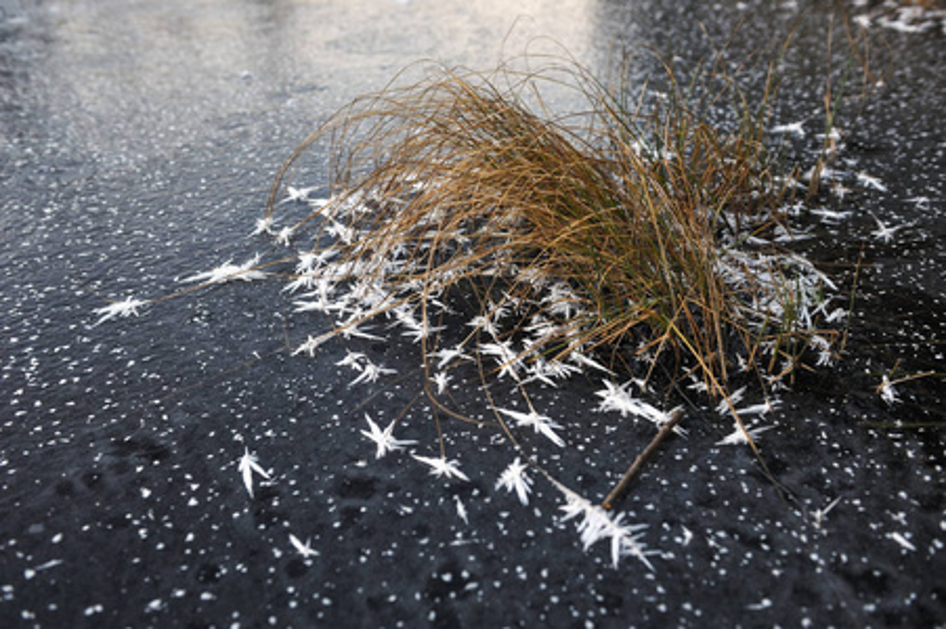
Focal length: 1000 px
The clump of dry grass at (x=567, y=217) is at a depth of 84 centimeters.
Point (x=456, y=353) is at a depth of 84 centimeters.
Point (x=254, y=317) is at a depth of 91 centimeters.
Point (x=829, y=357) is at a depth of 82 centimeters.
